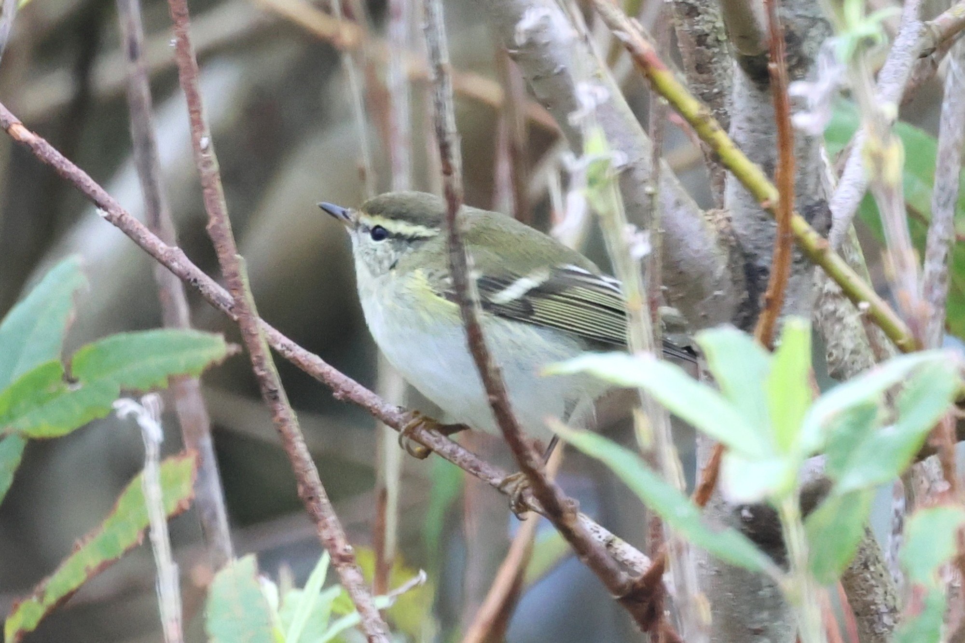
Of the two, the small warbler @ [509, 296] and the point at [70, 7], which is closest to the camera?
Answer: the small warbler @ [509, 296]
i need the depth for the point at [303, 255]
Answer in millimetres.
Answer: 501 mm
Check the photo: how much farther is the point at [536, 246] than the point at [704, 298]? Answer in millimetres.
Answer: 114 mm
